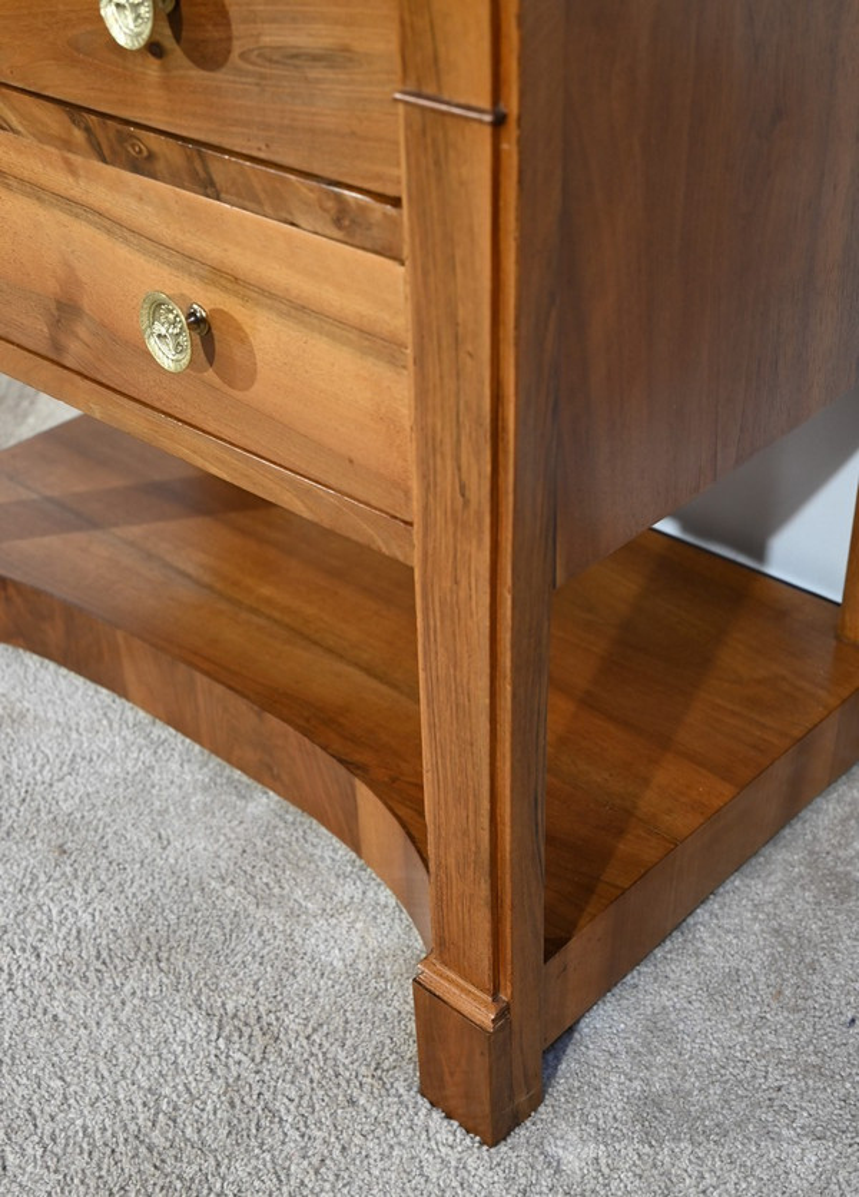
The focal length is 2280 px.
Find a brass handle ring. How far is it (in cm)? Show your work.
Pixel: (171, 330)
Edges: (158, 291), (183, 368)
Size in the image = √((183 − 158)² + (368 − 291)²) = 81 px
True size ≈ 3.9 cm
Distance from the camera = focal length × true size / size in the image = 2280 × 3.9 / 81 = 109.8 cm
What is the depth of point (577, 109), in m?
0.934
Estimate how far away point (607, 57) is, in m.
0.938
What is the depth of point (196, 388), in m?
1.110
